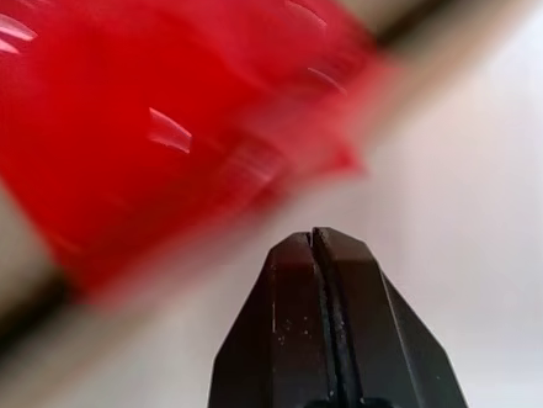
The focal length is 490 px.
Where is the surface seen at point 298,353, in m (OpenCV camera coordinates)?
(0.004, 0.019, 0.063)

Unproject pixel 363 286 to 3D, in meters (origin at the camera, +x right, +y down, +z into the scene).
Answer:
(0.014, 0.012, 0.071)

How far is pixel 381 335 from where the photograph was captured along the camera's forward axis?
65 mm

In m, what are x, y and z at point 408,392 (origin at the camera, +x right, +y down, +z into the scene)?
(0.017, 0.023, 0.059)

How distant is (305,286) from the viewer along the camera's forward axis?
0.073 m

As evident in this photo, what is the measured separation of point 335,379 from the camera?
61mm

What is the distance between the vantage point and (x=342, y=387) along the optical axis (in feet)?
0.199

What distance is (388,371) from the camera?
61 mm

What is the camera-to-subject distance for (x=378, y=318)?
6.7cm

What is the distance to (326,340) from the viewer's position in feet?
0.214

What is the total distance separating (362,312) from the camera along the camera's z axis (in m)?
0.068

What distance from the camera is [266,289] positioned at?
0.073m
